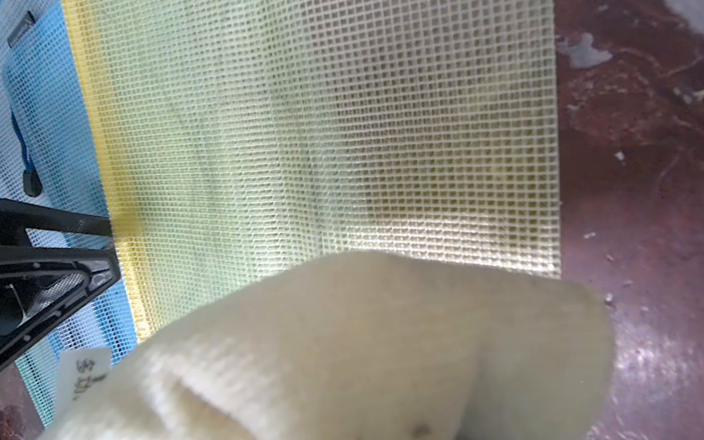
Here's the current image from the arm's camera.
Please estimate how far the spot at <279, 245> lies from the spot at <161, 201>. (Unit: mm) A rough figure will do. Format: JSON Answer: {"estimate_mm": 87}
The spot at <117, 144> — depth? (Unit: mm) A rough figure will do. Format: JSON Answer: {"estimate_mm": 254}
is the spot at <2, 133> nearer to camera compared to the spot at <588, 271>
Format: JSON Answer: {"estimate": false}
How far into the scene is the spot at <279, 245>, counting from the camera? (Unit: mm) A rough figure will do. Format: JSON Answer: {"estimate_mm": 207}
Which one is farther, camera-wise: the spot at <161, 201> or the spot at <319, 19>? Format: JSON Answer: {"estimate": "spot at <161, 201>"}
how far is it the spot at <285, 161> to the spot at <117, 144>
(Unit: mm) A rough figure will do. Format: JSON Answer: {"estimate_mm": 128}
